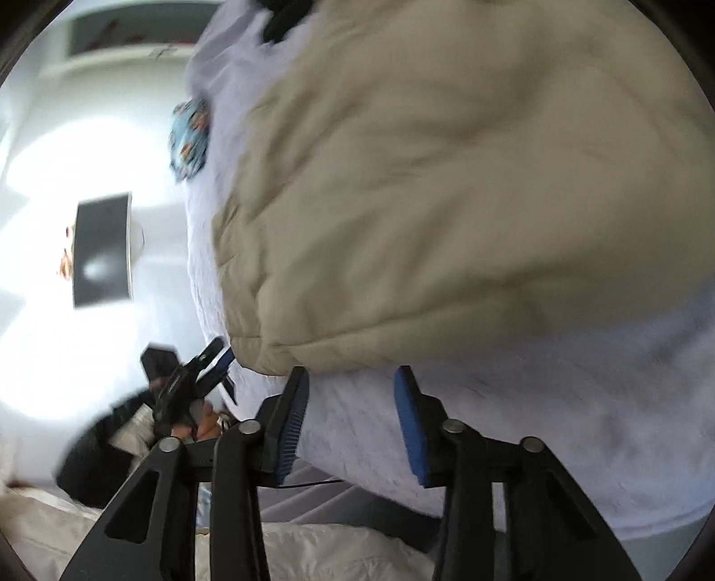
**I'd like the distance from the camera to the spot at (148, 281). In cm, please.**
About 137.0 centimeters.

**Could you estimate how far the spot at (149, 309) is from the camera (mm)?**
1365 millimeters.

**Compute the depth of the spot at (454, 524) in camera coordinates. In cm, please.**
Close to 4.4 centimeters.

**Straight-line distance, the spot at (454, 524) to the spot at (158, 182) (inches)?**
About 86.1 inches.

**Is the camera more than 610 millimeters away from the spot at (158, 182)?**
yes

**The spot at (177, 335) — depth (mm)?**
Approximately 1483 millimeters.

